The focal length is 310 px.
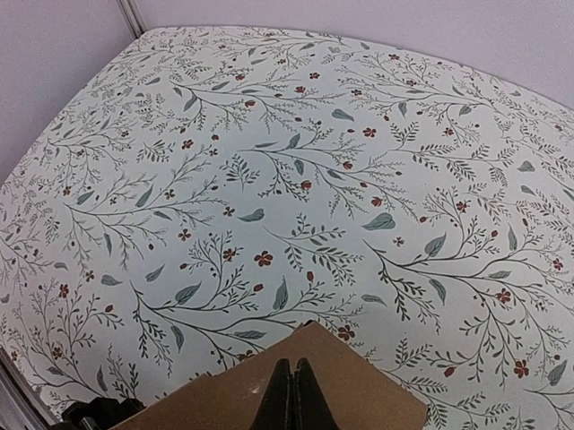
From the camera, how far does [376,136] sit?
35.6cm

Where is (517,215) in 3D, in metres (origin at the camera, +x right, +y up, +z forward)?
(0.260, -0.003, 0.281)

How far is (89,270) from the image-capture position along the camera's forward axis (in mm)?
307

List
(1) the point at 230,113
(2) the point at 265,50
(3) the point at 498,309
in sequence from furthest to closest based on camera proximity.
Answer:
(2) the point at 265,50 > (1) the point at 230,113 > (3) the point at 498,309

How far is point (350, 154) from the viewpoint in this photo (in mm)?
346

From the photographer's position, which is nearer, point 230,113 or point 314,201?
point 314,201

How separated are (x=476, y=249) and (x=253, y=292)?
22.8 cm

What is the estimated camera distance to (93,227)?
1.106 ft

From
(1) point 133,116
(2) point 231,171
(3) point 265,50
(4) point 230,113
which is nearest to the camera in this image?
(2) point 231,171

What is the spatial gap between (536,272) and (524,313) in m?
0.049

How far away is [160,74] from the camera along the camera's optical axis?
49.5 centimetres

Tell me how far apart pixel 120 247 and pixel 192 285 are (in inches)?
4.31

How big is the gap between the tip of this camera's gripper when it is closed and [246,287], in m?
0.193

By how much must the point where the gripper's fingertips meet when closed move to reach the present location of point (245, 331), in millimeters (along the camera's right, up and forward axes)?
(-40, -54, 167)

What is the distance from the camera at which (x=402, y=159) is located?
33.5cm

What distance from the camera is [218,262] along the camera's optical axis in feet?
0.973

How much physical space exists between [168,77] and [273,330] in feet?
1.517

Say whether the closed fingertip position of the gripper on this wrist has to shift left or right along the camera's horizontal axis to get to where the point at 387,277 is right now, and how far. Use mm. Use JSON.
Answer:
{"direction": "right", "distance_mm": 91}

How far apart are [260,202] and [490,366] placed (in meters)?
0.285

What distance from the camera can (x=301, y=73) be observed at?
1.437 feet

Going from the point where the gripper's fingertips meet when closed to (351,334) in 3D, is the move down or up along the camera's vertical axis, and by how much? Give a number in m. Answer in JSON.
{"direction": "down", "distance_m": 0.053}

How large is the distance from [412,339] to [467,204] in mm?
160

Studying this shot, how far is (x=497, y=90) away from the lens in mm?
387

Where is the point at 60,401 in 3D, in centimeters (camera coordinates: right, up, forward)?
(-25.3, -20.9, 22.8)

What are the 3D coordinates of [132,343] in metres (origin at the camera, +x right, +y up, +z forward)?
(-0.157, -0.131, 0.261)

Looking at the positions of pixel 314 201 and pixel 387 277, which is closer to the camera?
pixel 387 277

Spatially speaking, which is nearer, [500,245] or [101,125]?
[500,245]
